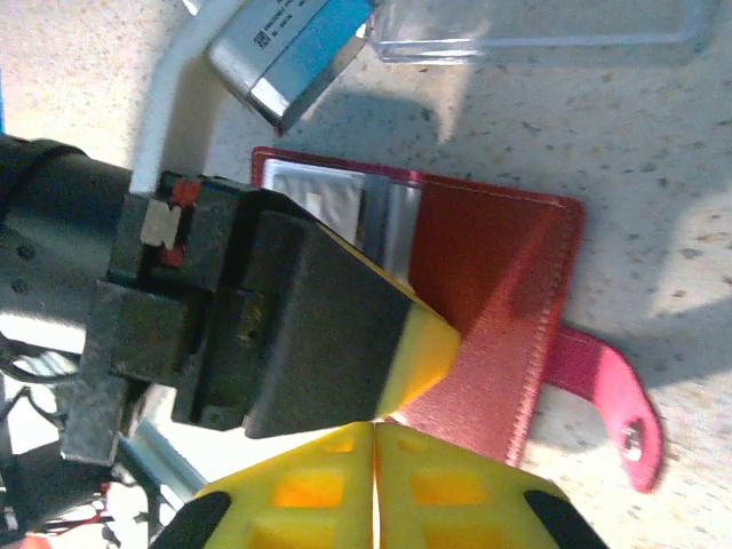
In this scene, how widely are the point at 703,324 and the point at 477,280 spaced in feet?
0.213

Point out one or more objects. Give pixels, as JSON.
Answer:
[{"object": "clear tray", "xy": [538, 29]}, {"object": "white band", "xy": [172, 103]}]

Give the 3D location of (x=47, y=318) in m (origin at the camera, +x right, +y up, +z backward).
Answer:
(-0.081, -0.010, -0.112)

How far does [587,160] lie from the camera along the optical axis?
0.446 feet

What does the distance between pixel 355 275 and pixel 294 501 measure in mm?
58

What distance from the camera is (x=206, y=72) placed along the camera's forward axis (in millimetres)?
105

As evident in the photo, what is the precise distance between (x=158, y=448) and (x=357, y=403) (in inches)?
11.81

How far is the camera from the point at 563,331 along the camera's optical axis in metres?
0.146

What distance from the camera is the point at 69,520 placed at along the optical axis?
1.282 ft

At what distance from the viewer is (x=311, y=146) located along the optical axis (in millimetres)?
205

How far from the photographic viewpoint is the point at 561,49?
0.135 meters

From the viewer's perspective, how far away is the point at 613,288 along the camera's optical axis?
0.448 ft

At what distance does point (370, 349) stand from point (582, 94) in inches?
3.91

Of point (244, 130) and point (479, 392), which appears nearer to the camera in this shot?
point (479, 392)

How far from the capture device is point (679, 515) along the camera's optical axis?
5.29 inches

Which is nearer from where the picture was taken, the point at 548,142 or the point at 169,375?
the point at 169,375

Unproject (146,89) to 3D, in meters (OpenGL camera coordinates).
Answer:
(-0.143, 0.123, -0.287)

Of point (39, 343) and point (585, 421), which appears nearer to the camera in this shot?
point (39, 343)
